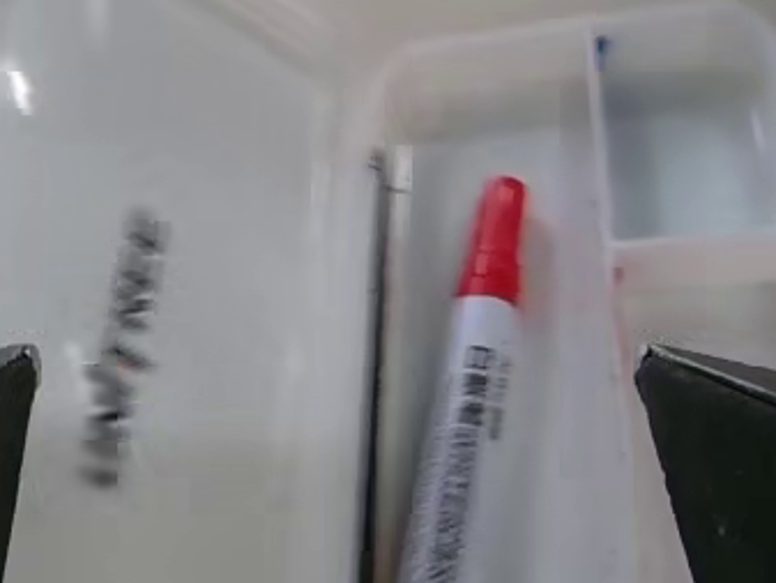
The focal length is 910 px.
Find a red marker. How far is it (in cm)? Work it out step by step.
Location: (457, 503)
Edge pixels: (416, 496), (497, 511)
Apparent size = √((497 - 416)² + (511 - 496)²) = 82 px
Actual size ≈ 1.5 cm
Distance from the camera = focal length × actual size / apparent size = 910 × 1.5 / 82 = 16.6 cm
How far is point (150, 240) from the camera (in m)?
0.17
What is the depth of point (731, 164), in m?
0.19
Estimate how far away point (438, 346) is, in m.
0.19
